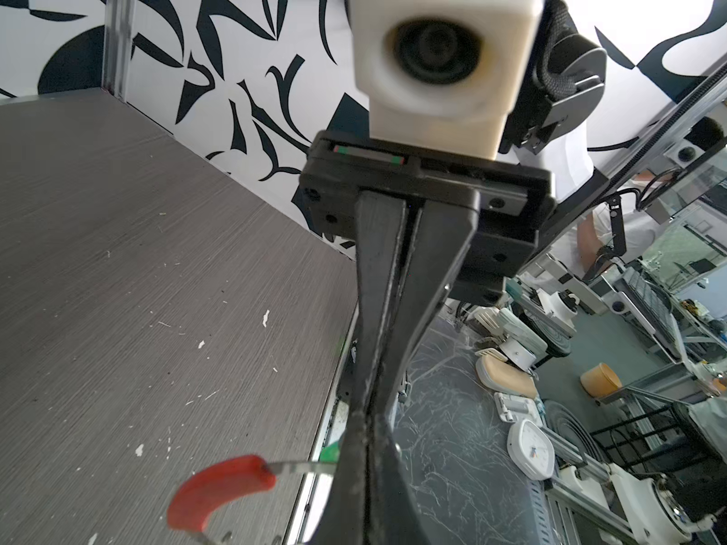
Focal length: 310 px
For this image, determine the depth of the spot at (408, 135). In centimetres, please.
11.5 cm
For this image, determine the depth of the spot at (240, 437). In centimetres, please.
41.3 cm
For this image, determine the depth of the spot at (565, 255). In centimetres, please.
73.8 cm
For this image, determine the depth of the spot at (281, 122). In centimetres, please.
70.2 cm
For this image, determine the depth of the spot at (710, 422). In centimetres, please.
180.4 cm
For this image, determine the depth of the spot at (392, 329). In centimetres, please.
10.3 cm
